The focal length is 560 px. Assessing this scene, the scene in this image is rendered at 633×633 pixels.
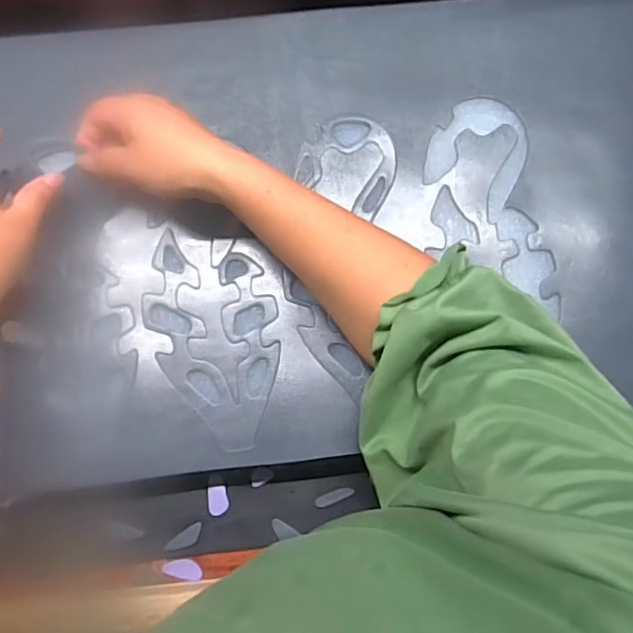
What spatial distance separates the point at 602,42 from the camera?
480 millimetres

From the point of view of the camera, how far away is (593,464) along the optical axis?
0.258m

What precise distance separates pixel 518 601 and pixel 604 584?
4.2 cm

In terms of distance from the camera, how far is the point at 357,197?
0.461 m

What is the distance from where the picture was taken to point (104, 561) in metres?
0.449

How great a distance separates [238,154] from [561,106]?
0.287 m

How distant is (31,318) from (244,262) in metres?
0.171

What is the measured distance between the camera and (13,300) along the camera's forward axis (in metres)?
0.438

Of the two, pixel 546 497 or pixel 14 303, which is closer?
pixel 546 497

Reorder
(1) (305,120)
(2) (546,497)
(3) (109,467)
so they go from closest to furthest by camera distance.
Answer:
(2) (546,497)
(3) (109,467)
(1) (305,120)

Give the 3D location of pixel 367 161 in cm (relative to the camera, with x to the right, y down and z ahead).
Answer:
(4.2, -12.9, 46.6)

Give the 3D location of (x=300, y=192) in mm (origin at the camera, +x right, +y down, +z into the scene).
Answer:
(-11, -84, 380)

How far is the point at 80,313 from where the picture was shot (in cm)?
43.9

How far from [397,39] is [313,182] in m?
0.150

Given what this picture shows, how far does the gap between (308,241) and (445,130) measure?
0.592 ft

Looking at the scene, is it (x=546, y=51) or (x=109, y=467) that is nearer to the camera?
(x=109, y=467)

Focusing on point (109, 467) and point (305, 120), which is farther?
point (305, 120)

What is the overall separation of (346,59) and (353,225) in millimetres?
186

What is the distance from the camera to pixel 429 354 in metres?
0.364

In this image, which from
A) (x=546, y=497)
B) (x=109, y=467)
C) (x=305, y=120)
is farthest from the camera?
(x=305, y=120)

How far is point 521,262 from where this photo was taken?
0.458 meters

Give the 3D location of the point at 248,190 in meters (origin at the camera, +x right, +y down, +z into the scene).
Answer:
(-0.046, -0.085, 0.377)

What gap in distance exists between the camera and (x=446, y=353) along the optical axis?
35.7cm
